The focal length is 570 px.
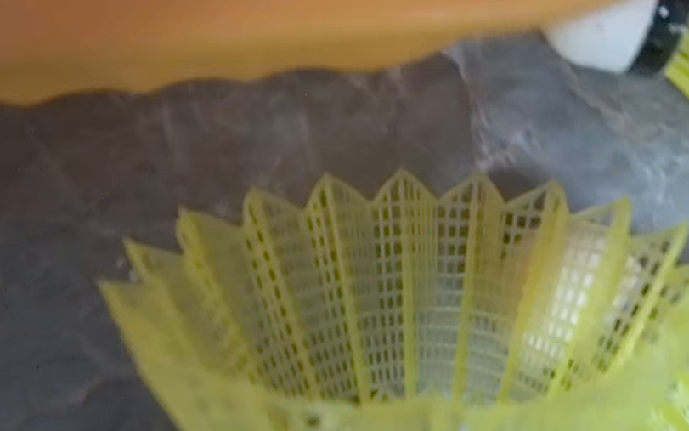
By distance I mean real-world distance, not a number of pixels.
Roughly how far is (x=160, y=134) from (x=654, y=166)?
95 millimetres

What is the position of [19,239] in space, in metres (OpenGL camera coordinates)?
(-0.052, -0.004, -0.101)

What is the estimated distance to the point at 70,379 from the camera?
102 mm

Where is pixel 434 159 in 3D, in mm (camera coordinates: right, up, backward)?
(18, 10, -108)

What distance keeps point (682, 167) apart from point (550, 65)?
36mm

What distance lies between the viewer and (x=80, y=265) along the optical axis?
10.2 cm

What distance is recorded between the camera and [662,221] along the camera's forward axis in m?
0.113

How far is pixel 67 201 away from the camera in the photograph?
10.2 centimetres

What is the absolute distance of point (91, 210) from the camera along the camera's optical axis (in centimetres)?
10.2

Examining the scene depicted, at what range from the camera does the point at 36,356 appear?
101 millimetres

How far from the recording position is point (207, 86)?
10.4 centimetres

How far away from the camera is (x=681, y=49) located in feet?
0.293

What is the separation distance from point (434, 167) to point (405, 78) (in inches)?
0.63

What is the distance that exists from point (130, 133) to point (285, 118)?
25 millimetres
